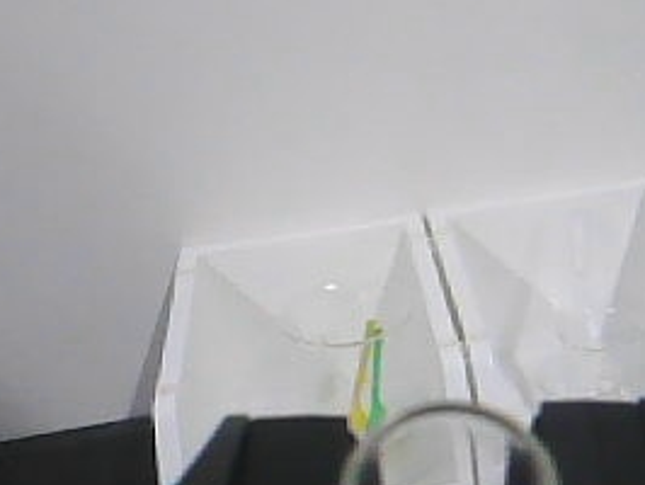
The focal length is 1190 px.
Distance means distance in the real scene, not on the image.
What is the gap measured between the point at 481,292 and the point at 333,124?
14.8 cm

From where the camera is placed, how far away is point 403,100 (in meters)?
0.751

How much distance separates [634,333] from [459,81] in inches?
7.97

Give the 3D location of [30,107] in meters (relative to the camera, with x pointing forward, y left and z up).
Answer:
(0.742, 0.174, 0.081)

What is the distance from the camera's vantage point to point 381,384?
710 mm

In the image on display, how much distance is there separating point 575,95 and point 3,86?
35.1cm

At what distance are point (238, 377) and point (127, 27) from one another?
0.725 ft

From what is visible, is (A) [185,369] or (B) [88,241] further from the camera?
(B) [88,241]

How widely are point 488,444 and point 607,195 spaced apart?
69.9 cm

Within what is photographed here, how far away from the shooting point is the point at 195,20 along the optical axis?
724 millimetres

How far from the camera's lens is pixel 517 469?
0.315ft

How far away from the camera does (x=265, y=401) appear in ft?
2.488

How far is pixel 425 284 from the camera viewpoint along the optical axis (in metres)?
0.690

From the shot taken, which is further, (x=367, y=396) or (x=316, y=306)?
(x=316, y=306)

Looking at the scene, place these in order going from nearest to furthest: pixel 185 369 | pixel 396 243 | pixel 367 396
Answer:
1. pixel 185 369
2. pixel 367 396
3. pixel 396 243

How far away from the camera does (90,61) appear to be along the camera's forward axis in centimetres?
73.1

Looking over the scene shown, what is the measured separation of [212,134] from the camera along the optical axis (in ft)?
2.474

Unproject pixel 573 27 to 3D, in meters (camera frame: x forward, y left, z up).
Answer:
(0.736, -0.157, 0.135)

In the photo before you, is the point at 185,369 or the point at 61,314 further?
the point at 61,314

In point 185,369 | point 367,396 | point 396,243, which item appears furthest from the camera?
point 396,243

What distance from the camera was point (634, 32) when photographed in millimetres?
740

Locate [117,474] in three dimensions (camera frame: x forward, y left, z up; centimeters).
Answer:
(77.2, 12.6, -14.4)
